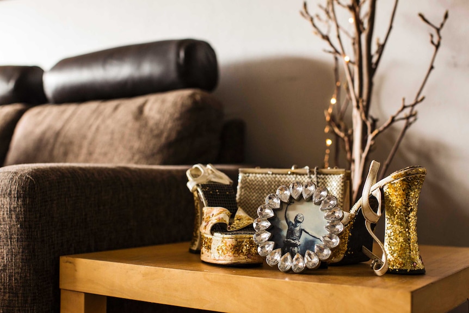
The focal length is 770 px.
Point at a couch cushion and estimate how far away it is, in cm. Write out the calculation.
Location: (122, 130)
Edge pixels: (11, 140), (222, 122)
Span in pixels = sqrt((222 - 11)^2 + (140 - 122)^2) = 212 px
Real span: about 55.3 cm
Depth = focal length * real span / span in pixels = 770 * 55.3 / 212 = 200.9 cm
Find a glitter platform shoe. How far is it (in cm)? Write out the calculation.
Location: (395, 219)
Edge pixels: (377, 162), (397, 273)
Span in pixels = sqrt((397 - 377)^2 + (273 - 162)^2) = 113 px
Real span: about 19.4 cm
Depth = focal length * real span / span in pixels = 770 * 19.4 / 113 = 132.2 cm
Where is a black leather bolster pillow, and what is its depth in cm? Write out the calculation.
Location: (132, 72)
Edge pixels: (44, 83), (215, 60)
Span in pixels = sqrt((215 - 44)^2 + (83 - 60)^2) = 173 px
Real span: about 47.9 cm
Depth = focal length * real span / span in pixels = 770 * 47.9 / 173 = 213.2 cm
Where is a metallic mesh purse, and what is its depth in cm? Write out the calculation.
Location: (278, 177)
Edge pixels: (238, 176), (349, 207)
Span in pixels = sqrt((349 - 238)^2 + (207 - 176)^2) = 115 px
Real span: about 22.9 cm
Depth = focal length * real span / span in pixels = 770 * 22.9 / 115 = 153.3 cm
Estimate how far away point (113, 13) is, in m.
2.518
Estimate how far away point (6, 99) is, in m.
2.477
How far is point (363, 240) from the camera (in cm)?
141.0
